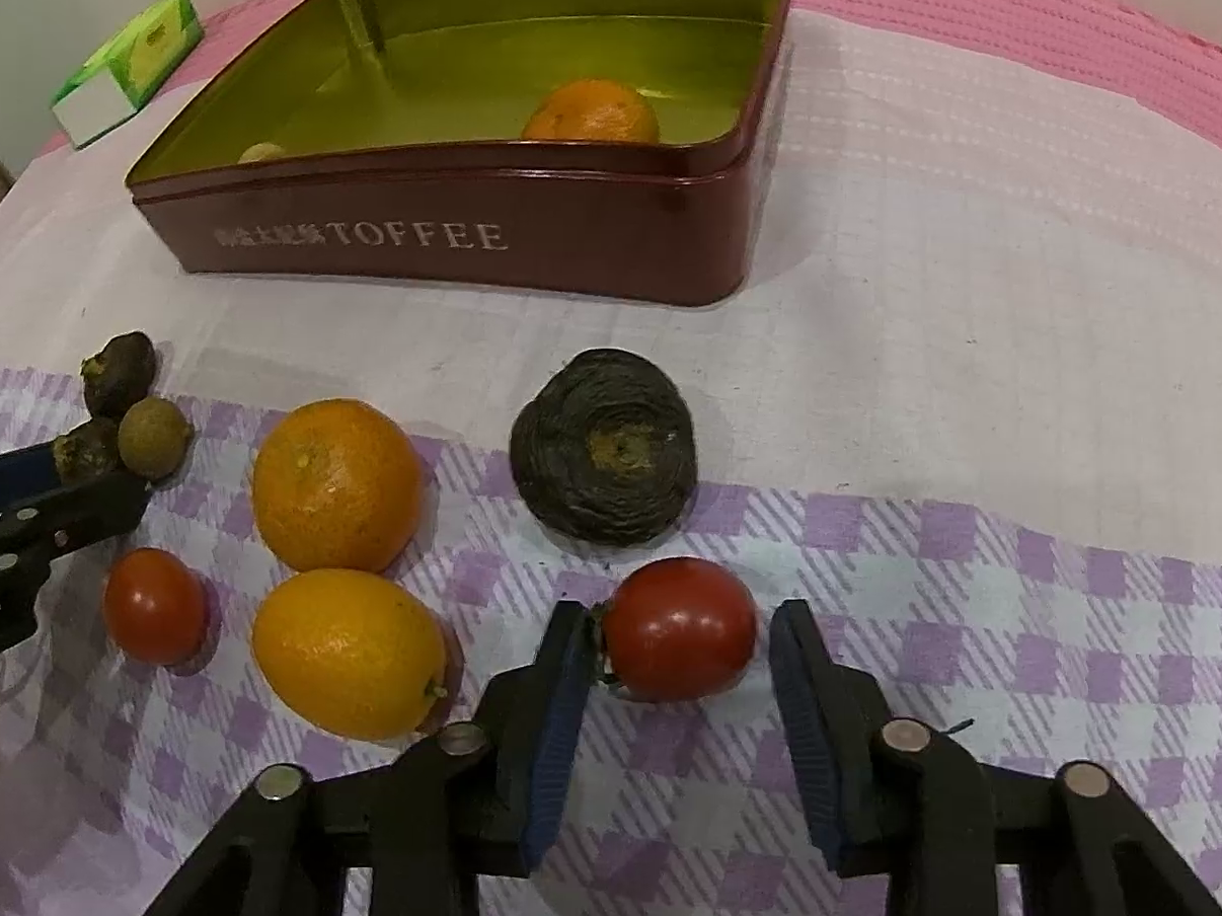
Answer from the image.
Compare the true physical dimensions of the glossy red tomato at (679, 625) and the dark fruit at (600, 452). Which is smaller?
the glossy red tomato
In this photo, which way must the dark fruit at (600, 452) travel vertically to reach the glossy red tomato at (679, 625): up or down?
down
